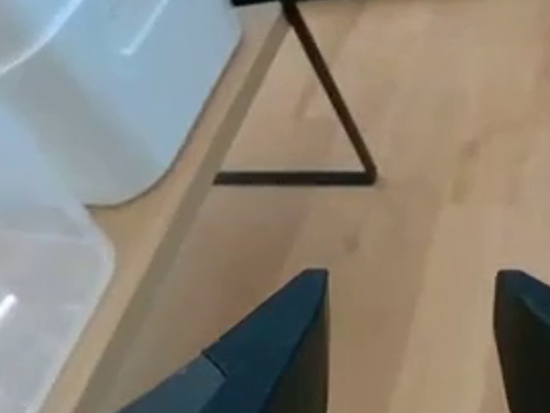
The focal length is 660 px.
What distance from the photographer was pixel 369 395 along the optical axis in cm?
34.8

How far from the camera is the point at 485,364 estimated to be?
327mm

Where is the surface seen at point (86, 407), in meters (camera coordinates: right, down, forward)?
(-0.064, 0.070, 0.239)

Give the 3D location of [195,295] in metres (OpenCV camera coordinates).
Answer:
(-0.051, 0.059, 0.450)

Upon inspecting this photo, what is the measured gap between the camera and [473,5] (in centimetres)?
49.8

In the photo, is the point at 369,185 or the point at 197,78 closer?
the point at 197,78

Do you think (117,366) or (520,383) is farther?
(117,366)

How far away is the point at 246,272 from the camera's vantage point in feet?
1.449

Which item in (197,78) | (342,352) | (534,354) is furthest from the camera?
(342,352)

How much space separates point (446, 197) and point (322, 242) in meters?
0.085

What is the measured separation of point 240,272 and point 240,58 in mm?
166

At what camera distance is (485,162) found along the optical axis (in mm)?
404

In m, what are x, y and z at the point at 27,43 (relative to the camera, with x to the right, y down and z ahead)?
(-0.081, -0.054, 0.229)

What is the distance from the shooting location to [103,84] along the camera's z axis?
255mm

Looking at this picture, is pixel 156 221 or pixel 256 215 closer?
pixel 156 221

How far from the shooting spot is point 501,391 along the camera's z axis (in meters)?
0.315

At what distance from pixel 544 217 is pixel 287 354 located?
0.322m

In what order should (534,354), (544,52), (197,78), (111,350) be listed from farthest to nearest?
(544,52), (197,78), (111,350), (534,354)

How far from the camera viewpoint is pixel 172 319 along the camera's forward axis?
1.466 feet

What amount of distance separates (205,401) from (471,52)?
45.0cm

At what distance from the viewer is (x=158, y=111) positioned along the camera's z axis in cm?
28.3

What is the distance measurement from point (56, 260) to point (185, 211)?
0.190 feet

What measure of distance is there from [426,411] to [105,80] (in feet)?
0.712
